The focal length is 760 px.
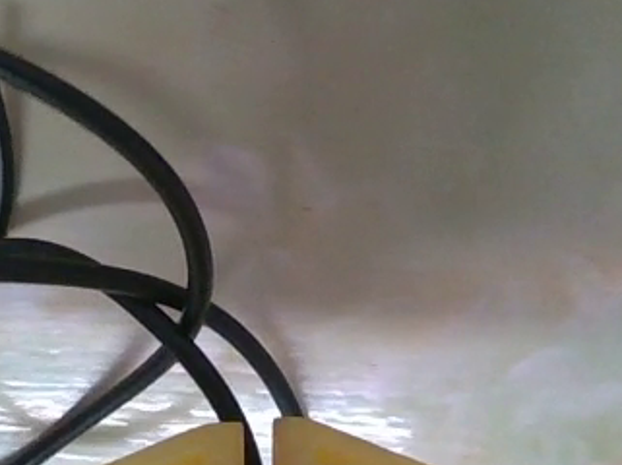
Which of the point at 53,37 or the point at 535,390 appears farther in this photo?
the point at 535,390

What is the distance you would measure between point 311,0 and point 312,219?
0.033 metres

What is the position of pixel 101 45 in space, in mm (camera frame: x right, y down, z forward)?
(-31, -27, 106)

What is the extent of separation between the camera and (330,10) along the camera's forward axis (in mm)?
108

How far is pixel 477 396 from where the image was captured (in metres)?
0.129

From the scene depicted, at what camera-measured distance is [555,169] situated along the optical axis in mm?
118

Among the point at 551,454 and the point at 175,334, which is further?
the point at 551,454

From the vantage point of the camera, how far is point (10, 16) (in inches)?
4.09

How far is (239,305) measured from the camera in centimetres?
12.0

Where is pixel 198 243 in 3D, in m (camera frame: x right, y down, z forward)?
(-0.017, 0.001, 0.112)

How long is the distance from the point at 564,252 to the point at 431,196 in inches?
0.92

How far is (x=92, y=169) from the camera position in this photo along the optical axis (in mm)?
112

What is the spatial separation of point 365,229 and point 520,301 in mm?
28

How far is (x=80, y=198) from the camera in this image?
0.113 metres

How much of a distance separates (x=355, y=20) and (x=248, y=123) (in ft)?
0.071

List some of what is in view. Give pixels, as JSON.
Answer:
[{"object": "black cable", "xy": [8, 256]}]

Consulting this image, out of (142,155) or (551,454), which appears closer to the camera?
(142,155)

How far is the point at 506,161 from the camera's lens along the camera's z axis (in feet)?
0.385
